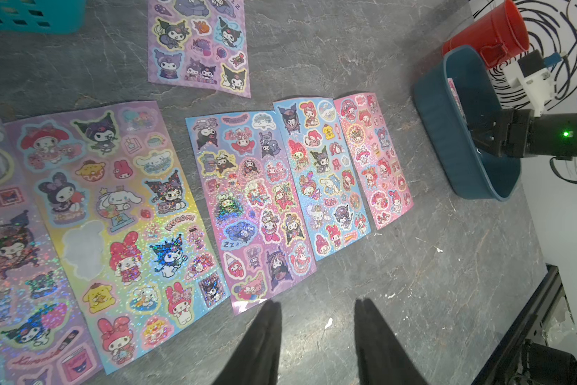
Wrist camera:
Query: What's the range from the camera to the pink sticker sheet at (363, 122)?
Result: 12.8 in
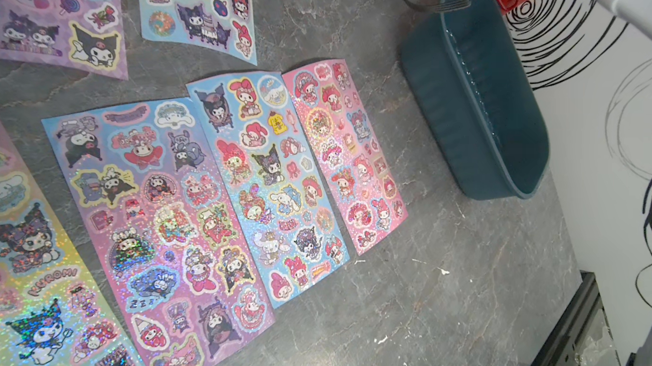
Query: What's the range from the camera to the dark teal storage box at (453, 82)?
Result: 13.3 in
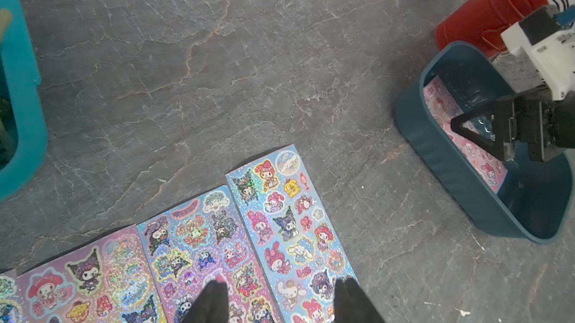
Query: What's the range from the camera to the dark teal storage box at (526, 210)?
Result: 15.9 in
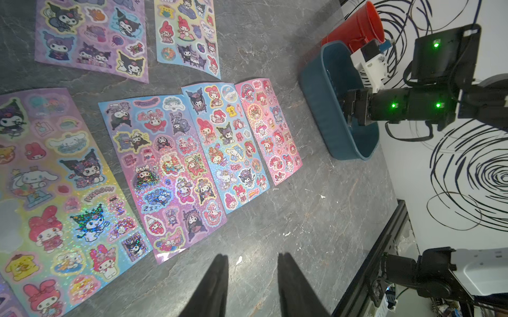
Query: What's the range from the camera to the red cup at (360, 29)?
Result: 15.9 in
